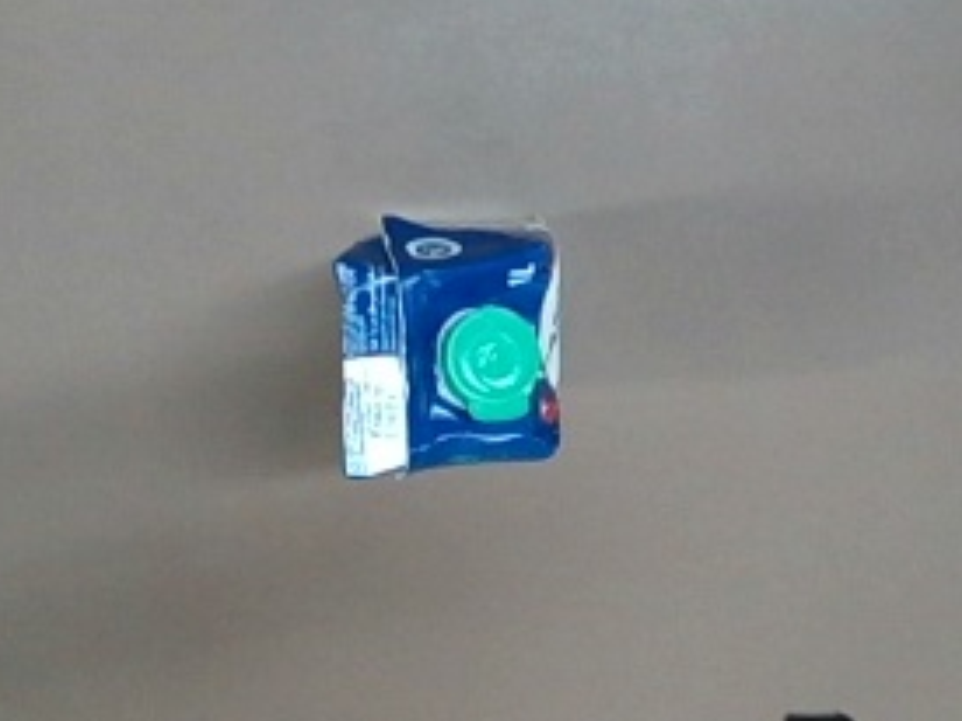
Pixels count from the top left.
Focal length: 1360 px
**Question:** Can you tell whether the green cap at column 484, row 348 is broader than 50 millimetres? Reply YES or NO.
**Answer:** NO

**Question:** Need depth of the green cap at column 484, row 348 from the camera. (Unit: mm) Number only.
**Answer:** 423

